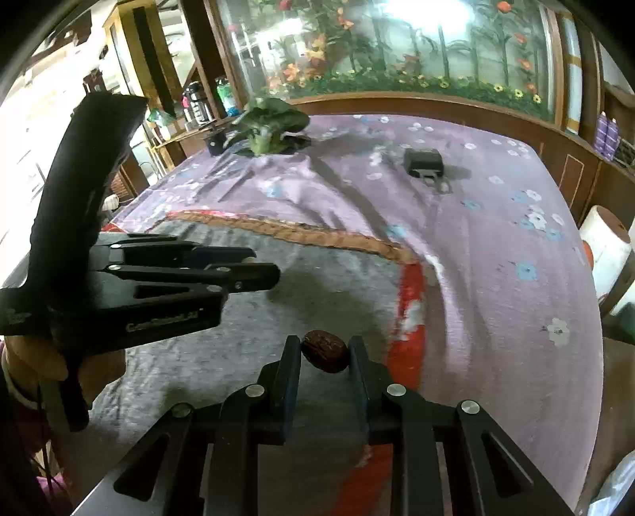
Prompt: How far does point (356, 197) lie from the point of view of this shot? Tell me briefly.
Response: Around 25.8 cm.

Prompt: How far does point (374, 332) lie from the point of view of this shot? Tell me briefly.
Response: Around 14.7 cm.

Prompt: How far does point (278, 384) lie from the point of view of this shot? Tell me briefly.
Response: Around 8.1 cm.

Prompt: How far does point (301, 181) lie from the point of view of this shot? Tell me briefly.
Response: Around 27.2 cm.

